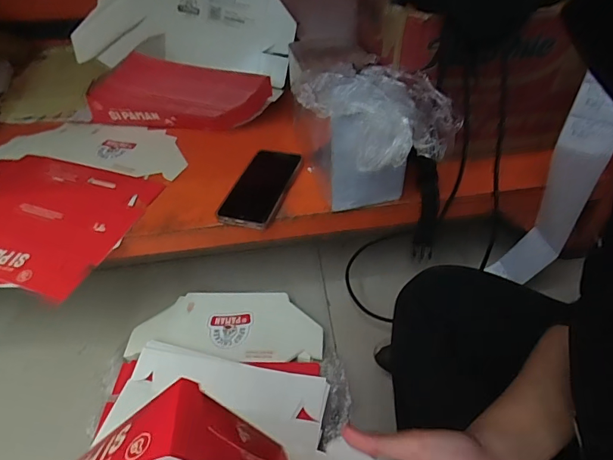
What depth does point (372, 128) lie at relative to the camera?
51.2 centimetres

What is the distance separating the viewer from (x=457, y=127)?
0.523 metres

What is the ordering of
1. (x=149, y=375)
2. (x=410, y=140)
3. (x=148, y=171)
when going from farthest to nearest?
(x=148, y=171), (x=149, y=375), (x=410, y=140)

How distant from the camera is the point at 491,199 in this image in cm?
62.5

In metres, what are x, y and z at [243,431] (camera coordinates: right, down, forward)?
(-0.045, 0.143, 0.310)

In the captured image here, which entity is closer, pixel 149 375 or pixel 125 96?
pixel 149 375

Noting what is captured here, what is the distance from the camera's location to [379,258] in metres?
0.753

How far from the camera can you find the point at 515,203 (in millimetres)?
641

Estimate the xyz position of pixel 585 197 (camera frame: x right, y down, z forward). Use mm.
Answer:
(373, -43, 581)

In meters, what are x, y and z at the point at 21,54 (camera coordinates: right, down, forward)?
(-0.601, -0.369, 0.915)

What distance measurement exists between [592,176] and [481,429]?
1.284 ft

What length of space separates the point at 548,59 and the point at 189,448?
584 millimetres

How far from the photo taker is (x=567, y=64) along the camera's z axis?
558mm

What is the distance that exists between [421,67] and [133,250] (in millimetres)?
457

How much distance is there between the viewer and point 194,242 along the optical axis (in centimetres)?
61.9

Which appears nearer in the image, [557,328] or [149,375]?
[557,328]

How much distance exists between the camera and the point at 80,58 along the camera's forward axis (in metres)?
0.808

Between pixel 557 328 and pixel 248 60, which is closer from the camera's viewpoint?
pixel 557 328

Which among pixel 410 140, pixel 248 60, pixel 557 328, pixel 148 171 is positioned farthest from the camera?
pixel 248 60

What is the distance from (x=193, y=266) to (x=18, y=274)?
0.882 ft

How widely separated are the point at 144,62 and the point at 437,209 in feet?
1.655

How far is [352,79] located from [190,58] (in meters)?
0.441

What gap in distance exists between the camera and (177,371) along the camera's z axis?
634mm
